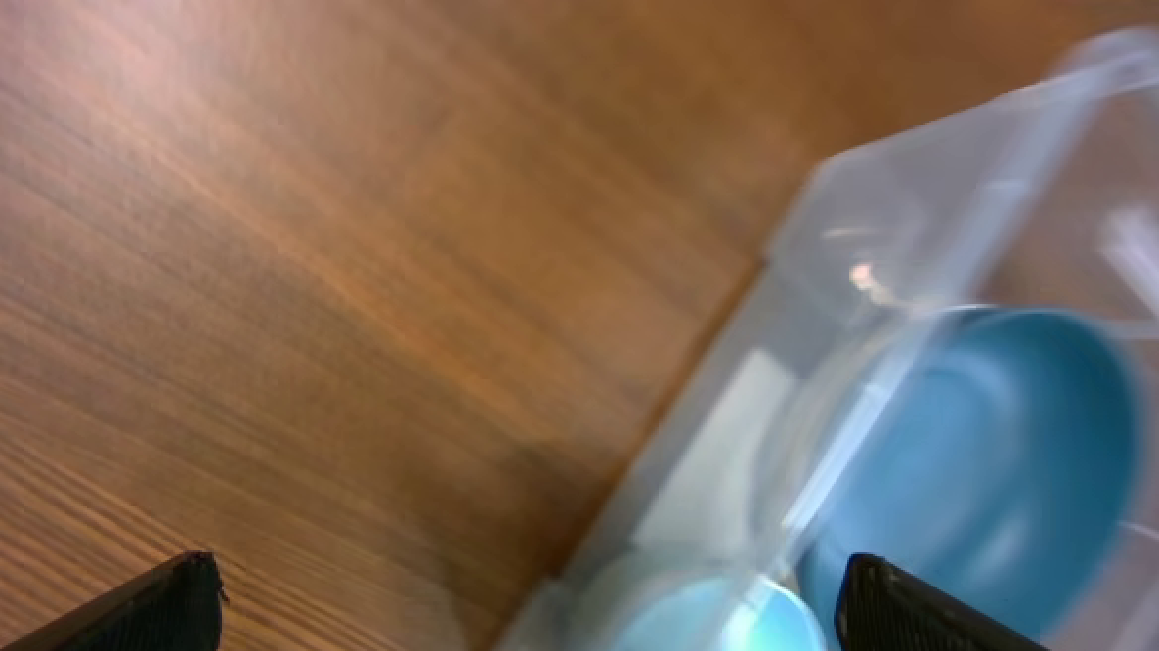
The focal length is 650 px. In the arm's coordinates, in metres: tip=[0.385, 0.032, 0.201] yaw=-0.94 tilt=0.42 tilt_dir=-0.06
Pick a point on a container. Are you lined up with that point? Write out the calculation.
Container: at (997, 207)
Going straight down, the gripper lands at: (404, 368)
Offset right in the image: about 0.179 m
Offset up in the image: about 0.069 m
Image right, in the arm's axes = (cos(yaw), sin(yaw)) = (cos(-0.94), sin(-0.94)) = (0.590, -0.808)
Image up, in the arm's axes = (-sin(yaw), cos(yaw)) = (0.808, 0.590)
Move = offset right * image right + offset up * image up = 0.179 * (0.590, -0.808) + 0.069 * (0.808, 0.590) = (0.161, -0.104) m
Target = tip + move = (0.385, 0.032) + (0.161, -0.104) = (0.546, -0.072) m
Distance to move = sqrt(0.161^2 + (-0.104)^2) = 0.192 m
Lined up (within 0.02 m)? 0.192 >= 0.02, so no
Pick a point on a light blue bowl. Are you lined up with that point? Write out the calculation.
Light blue bowl: at (993, 477)
Going straight down, the gripper lands at: (404, 368)
Offset right in the image: about 0.322 m
Offset up in the image: about -0.067 m
Image right, in the arm's axes = (cos(yaw), sin(yaw)) = (cos(-0.94), sin(-0.94)) = (0.590, -0.808)
Image up, in the arm's axes = (-sin(yaw), cos(yaw)) = (0.808, 0.590)
Move = offset right * image right + offset up * image up = 0.322 * (0.590, -0.808) + (-0.067) * (0.808, 0.590) = (0.136, -0.300) m
Target = tip + move = (0.385, 0.032) + (0.136, -0.300) = (0.521, -0.268) m
Distance to move = sqrt(0.136^2 + (-0.300)^2) = 0.329 m
Lined up (within 0.02 m)? 0.329 >= 0.02, so no
